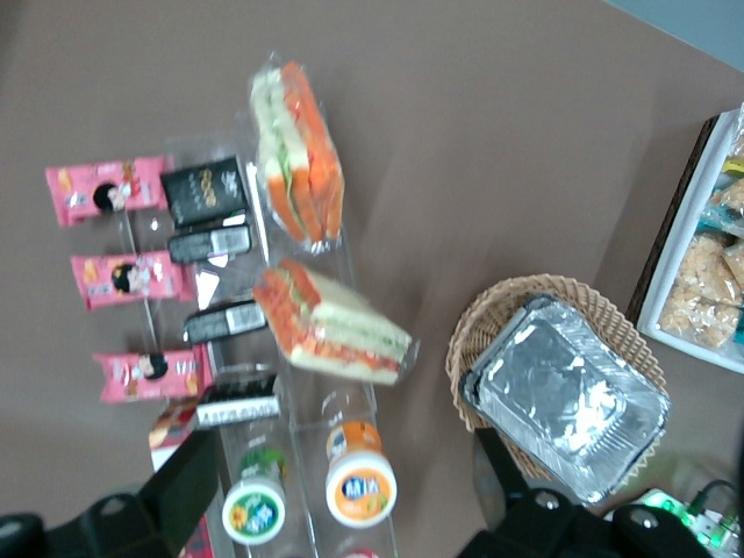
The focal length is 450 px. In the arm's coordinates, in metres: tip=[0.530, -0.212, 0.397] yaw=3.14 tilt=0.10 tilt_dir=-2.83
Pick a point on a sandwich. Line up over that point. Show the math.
Sandwich: at (331, 327)
Going straight down, the gripper lands at: (342, 332)
Gap right in the image ≈ -0.008 m
Gap up in the image ≈ 0.005 m
Image right, in the arm's axes = (cos(yaw), sin(yaw)) = (cos(3.14), sin(3.14)) = (-1.000, 0.002)
Image up, in the arm's axes = (-sin(yaw), cos(yaw)) = (-0.002, -1.000)
Move = gap right × image right + gap up × image up = -0.008 × (-1.000, 0.002) + 0.005 × (-0.002, -1.000) = (0.008, -0.005) m
Target = tip + move = (0.530, -0.212) + (0.008, -0.005) = (0.538, -0.217) m
Length of the move = √(0.008² + (-0.005)²) = 0.009 m
Already lined up (within 0.02 m)? 0.009 < 0.02, so yes
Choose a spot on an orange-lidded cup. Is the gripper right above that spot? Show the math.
Orange-lidded cup: at (362, 489)
Going straight down, the gripper lands at: (342, 332)
Gap right in the image ≈ 0.011 m
Gap up in the image ≈ -0.125 m
Image right, in the arm's axes = (cos(yaw), sin(yaw)) = (cos(3.14), sin(3.14)) = (-1.000, 0.002)
Image up, in the arm's axes = (-sin(yaw), cos(yaw)) = (-0.002, -1.000)
Move = gap right × image right + gap up × image up = 0.011 × (-1.000, 0.002) + (-0.125) × (-0.002, -1.000) = (-0.011, 0.125) m
Target = tip + move = (0.530, -0.212) + (-0.011, 0.125) = (0.519, -0.087) m
Length of the move = √((-0.011)² + 0.125²) = 0.125 m
Lined up (within 0.02 m)? 0.125 ≥ 0.02, so no
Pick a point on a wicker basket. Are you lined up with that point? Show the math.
Wicker basket: at (494, 320)
Going straight down, the gripper lands at: (342, 332)
Gap right in the image ≈ 0.182 m
Gap up in the image ≈ -0.036 m (measured in the arm's xy plane; from this camera angle, the point appears above the landing spot)
Image right, in the arm's axes = (cos(yaw), sin(yaw)) = (cos(3.14), sin(3.14)) = (-1.000, 0.002)
Image up, in the arm's axes = (-sin(yaw), cos(yaw)) = (-0.002, -1.000)
Move = gap right × image right + gap up × image up = 0.182 × (-1.000, 0.002) + (-0.036) × (-0.002, -1.000) = (-0.182, 0.036) m
Target = tip + move = (0.530, -0.212) + (-0.182, 0.036) = (0.348, -0.176) m
Length of the move = √((-0.182)² + 0.036²) = 0.186 m
Lined up (within 0.02 m)? 0.186 ≥ 0.02, so no
